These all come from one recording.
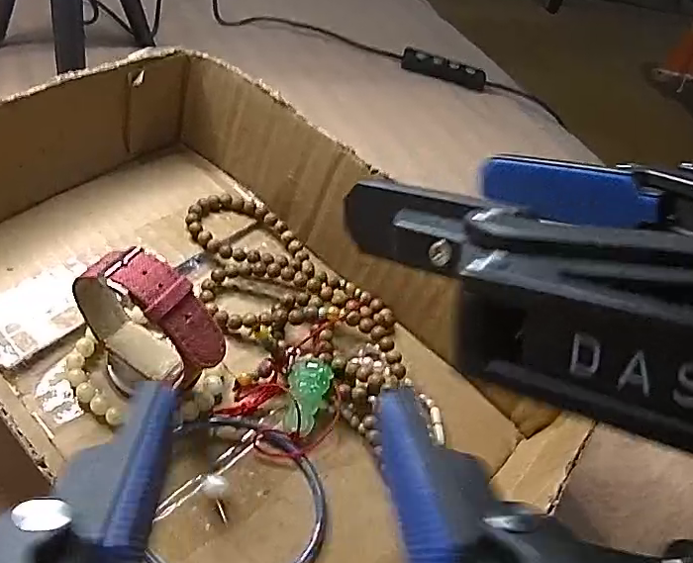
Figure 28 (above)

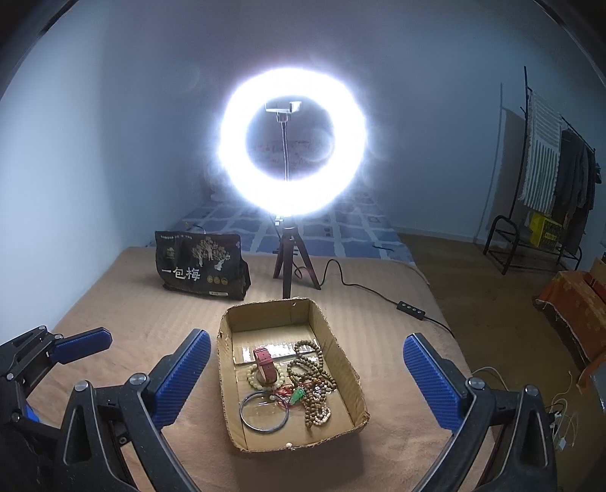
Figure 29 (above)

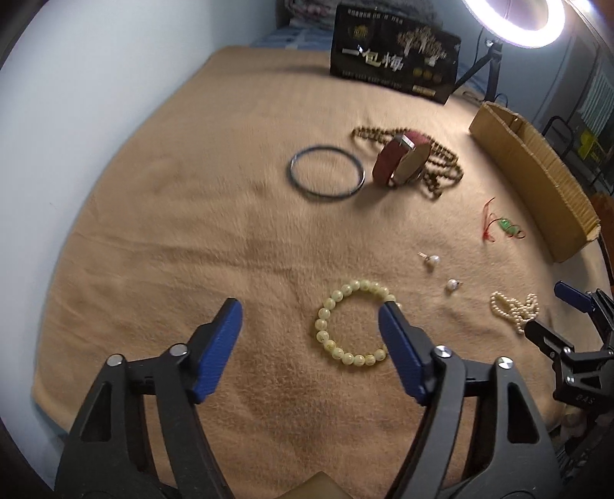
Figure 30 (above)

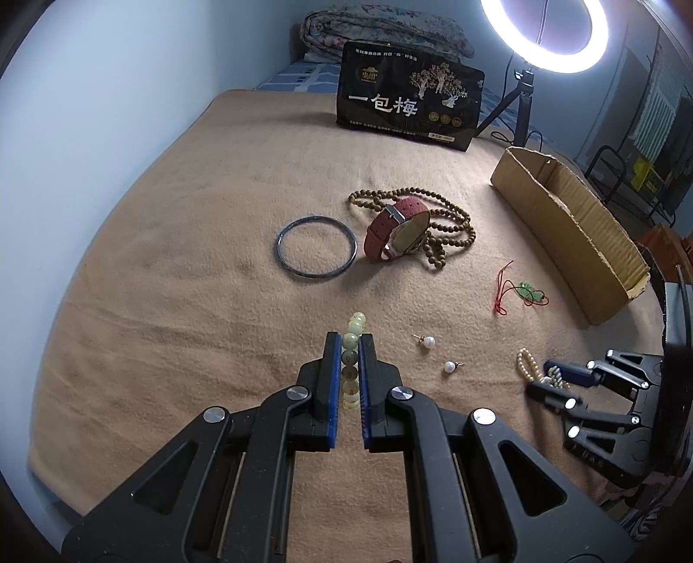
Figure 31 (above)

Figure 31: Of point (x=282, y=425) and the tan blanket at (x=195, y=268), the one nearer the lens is point (x=282, y=425).
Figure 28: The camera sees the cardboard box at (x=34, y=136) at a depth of 9.9 inches.
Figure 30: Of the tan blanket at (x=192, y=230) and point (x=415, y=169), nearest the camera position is the tan blanket at (x=192, y=230).
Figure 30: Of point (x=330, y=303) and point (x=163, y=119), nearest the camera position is point (x=330, y=303).
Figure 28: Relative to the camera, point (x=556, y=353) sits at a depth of 3.3 inches.
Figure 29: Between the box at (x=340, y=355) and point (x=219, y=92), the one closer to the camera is the box at (x=340, y=355).
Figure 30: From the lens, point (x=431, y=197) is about 8.2 inches away.
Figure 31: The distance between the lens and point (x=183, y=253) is 8.5 inches.
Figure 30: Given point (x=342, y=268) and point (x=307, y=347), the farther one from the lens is point (x=342, y=268).
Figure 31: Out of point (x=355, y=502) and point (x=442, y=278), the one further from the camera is point (x=442, y=278).
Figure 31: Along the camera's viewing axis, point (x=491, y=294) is 8.7 inches out.
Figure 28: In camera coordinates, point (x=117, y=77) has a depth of 10.7 inches.
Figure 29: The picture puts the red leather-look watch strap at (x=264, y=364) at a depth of 12.1 inches.
